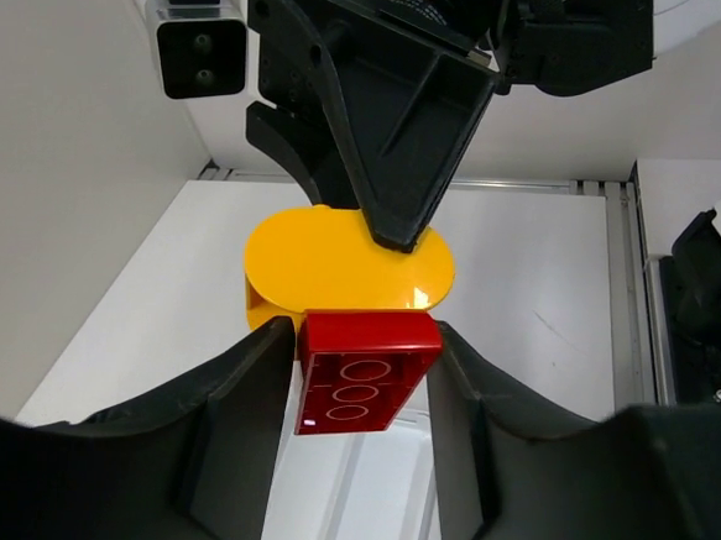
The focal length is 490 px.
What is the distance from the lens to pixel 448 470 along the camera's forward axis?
0.101 m

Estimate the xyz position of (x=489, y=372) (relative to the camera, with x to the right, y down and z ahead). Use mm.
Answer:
(27, 21, 100)

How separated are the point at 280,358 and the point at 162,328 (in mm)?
588

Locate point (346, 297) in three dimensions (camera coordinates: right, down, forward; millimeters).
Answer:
(-4, 8, 137)

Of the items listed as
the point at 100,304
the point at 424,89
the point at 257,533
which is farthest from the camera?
the point at 100,304

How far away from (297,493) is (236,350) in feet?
1.381

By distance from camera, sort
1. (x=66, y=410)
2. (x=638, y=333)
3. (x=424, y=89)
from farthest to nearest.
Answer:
(x=66, y=410)
(x=638, y=333)
(x=424, y=89)

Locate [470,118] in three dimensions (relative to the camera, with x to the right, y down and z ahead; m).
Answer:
(0.040, -0.056, 0.177)

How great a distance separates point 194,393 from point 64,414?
64.1cm

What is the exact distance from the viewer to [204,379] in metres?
0.096

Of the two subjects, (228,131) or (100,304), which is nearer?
(100,304)

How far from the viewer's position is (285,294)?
0.135 meters

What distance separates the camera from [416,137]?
17.1 centimetres

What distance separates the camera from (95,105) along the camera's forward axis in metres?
0.683

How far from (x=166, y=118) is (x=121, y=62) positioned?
11.5 cm

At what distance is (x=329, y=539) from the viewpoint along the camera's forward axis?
0.448m

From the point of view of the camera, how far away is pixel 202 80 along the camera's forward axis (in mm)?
243

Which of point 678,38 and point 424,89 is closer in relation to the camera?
point 424,89

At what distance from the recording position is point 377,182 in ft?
0.511

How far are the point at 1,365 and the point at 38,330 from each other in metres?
0.059

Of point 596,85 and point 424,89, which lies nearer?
point 424,89

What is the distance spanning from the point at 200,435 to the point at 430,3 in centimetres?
21.9

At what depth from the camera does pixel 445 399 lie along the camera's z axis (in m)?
0.106
